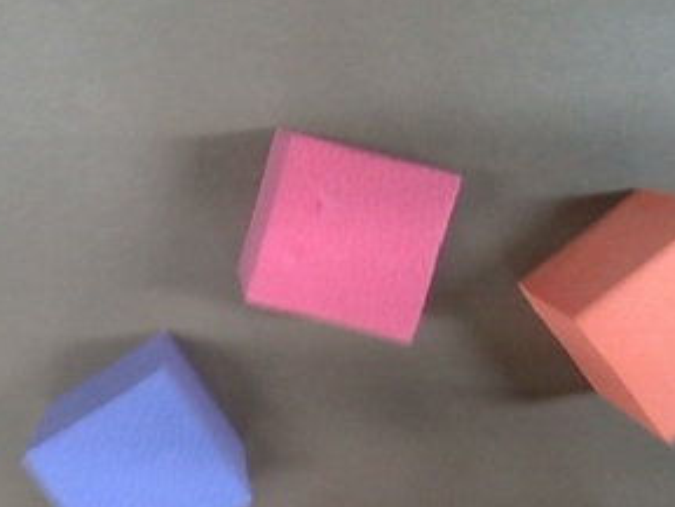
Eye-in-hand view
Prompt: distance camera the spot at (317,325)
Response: 38 centimeters

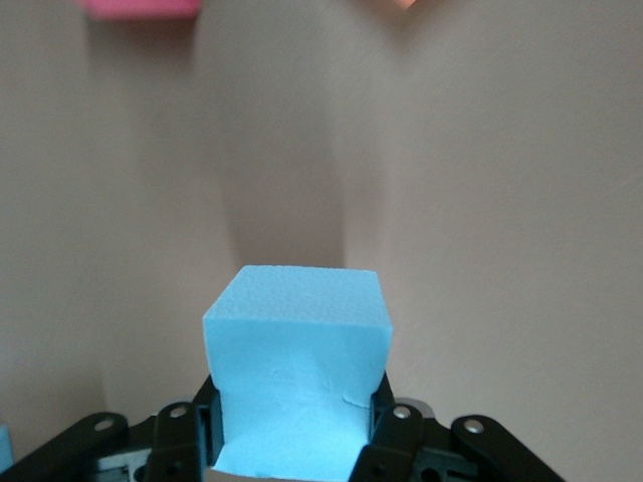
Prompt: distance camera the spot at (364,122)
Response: 23 centimeters

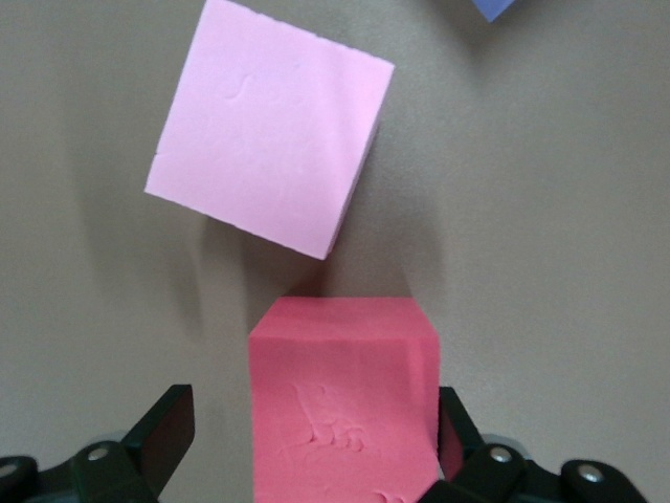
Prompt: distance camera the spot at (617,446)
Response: 19 centimeters

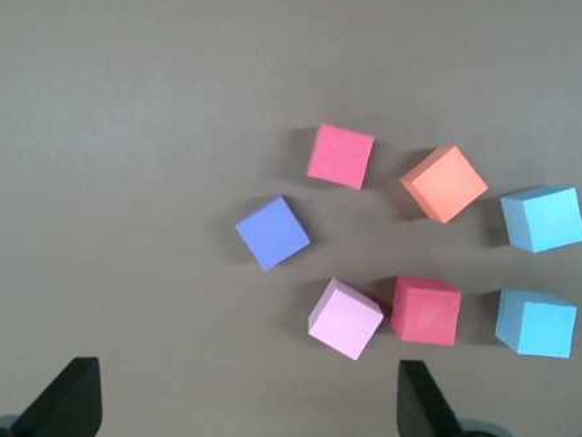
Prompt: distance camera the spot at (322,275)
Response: 63 centimeters

